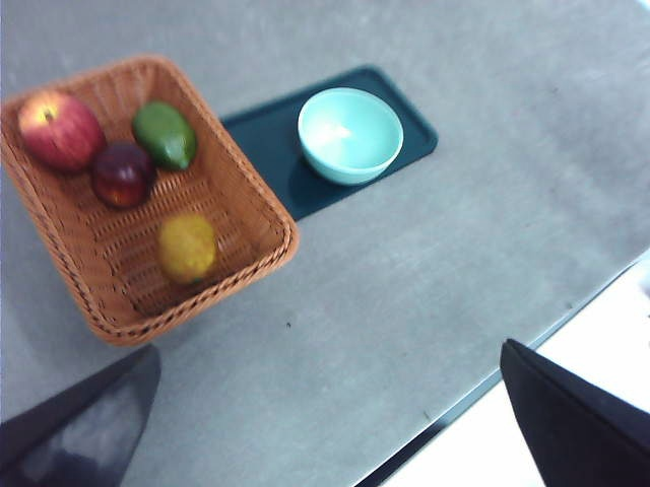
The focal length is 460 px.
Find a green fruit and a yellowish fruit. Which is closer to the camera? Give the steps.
Green fruit: pixel (165, 135), depth ≈ 46.6 cm
Yellowish fruit: pixel (188, 247), depth ≈ 41.9 cm
Compare the depths: 41.9 < 46.6
Closer to the camera: yellowish fruit
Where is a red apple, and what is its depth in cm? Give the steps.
Pixel: (59, 130)
Edges: (36, 157), (82, 104)
Size in the image = sqrt((82 - 36)^2 + (157 - 104)^2) = 70 px
Physical size ≈ 6.7 cm
Depth = focal length * physical size / size in the image = 460 * 6.7 / 70 = 44.0 cm
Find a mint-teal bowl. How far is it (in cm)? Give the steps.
Pixel: (350, 134)
Edges: (311, 97), (384, 170)
Size in the image = sqrt((384 - 311)^2 + (170 - 97)^2) = 103 px
Physical size ≈ 12.4 cm
Depth = focal length * physical size / size in the image = 460 * 12.4 / 103 = 55.4 cm
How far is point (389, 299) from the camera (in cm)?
49.2
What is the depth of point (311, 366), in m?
0.444
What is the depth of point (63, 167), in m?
0.459
